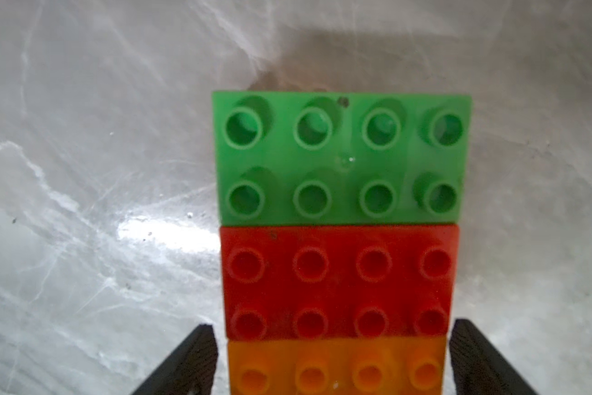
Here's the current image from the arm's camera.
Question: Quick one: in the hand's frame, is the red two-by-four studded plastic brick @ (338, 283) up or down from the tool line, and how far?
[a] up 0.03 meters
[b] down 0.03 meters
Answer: [a] up 0.03 meters

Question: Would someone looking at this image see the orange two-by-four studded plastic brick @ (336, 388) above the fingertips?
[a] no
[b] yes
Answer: [a] no

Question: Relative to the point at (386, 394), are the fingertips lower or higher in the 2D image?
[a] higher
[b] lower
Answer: [a] higher

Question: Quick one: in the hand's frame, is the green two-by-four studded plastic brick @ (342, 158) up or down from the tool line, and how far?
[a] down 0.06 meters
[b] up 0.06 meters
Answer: [b] up 0.06 meters

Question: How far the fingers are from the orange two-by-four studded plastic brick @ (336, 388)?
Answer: 0.01 meters

